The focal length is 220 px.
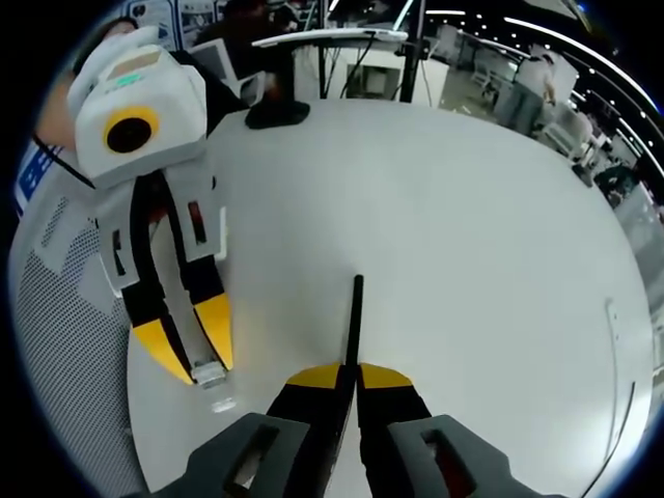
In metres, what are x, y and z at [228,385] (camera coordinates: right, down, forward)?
(-0.073, 0.081, 0.110)

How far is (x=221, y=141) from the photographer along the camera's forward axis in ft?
0.836

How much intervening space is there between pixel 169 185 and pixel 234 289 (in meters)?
0.086

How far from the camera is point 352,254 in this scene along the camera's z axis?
0.532 feet

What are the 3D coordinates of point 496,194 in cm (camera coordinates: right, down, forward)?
(18.8, -7.8, 21.1)

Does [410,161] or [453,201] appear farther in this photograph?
[410,161]

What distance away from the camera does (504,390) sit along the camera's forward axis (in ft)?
0.349

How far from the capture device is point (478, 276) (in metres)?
0.155

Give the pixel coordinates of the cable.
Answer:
[354, 311]

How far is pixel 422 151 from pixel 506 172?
0.144m

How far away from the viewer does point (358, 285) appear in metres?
0.147

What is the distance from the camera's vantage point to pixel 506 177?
234 mm

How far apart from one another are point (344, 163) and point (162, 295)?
0.676 feet

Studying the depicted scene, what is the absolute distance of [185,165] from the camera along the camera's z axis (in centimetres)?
9.3

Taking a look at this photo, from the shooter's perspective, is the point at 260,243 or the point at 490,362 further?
the point at 260,243

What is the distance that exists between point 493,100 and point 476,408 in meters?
4.446

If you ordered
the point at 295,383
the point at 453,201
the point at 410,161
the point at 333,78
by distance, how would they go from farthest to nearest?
the point at 333,78, the point at 410,161, the point at 453,201, the point at 295,383

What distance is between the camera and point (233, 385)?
0.111 m
